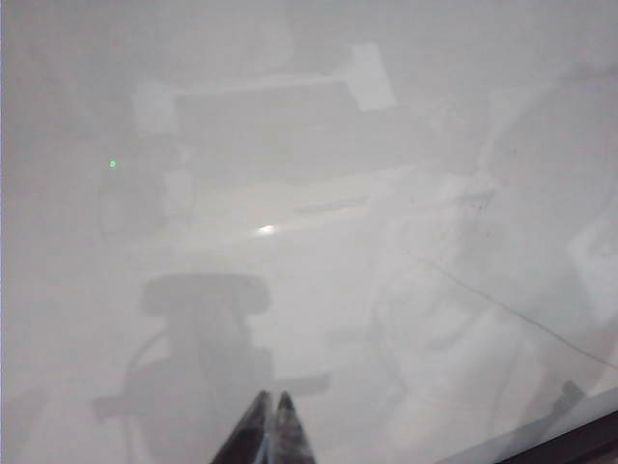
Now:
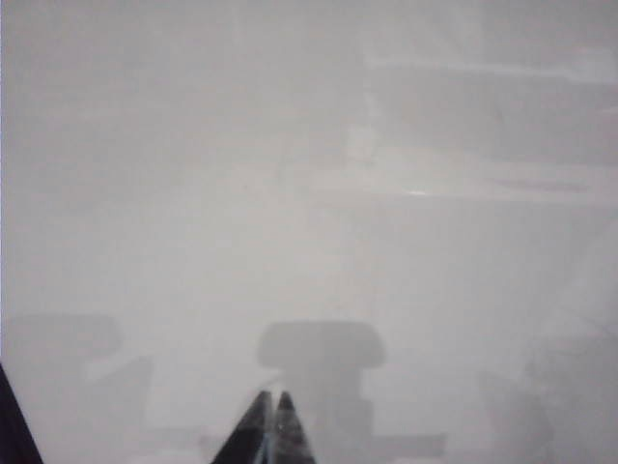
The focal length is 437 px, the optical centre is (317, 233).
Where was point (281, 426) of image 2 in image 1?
on the gripper
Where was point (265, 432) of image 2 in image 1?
on the gripper
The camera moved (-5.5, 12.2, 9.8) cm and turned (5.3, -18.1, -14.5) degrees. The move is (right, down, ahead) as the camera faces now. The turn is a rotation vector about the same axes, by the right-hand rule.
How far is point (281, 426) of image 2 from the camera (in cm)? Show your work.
Same point in image 1: it moves with the camera, so can't triangulate
Estimated depth ≈ 8.4 cm
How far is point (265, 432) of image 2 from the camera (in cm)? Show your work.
Same point in image 1: it moves with the camera, so can't triangulate
Estimated depth ≈ 8.4 cm
